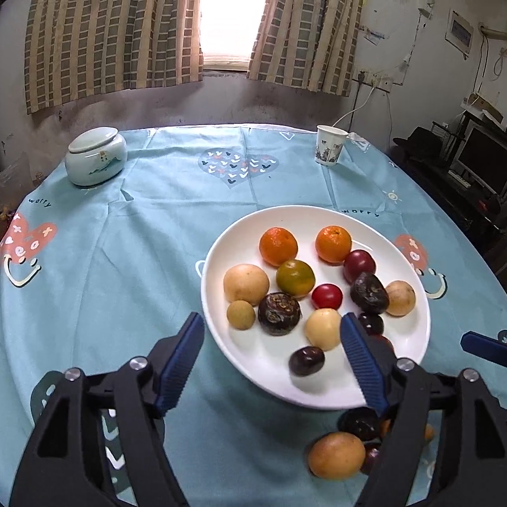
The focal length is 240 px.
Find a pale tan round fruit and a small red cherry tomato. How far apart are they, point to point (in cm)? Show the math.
Pale tan round fruit: pixel (245, 282), depth ≈ 22.5 cm
Small red cherry tomato: pixel (327, 294), depth ≈ 23.6 cm
Difference in the image plane ≈ 8.1 cm
Depth difference = 23.6 - 22.5 = 1.1 cm
Distance = sqrt(difference in the image plane^2 + depth difference^2) = sqrt(8.1^2 + 1.1^2) = 8.2 cm
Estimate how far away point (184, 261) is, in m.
0.273
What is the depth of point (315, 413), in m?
0.177
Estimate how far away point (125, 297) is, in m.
0.227
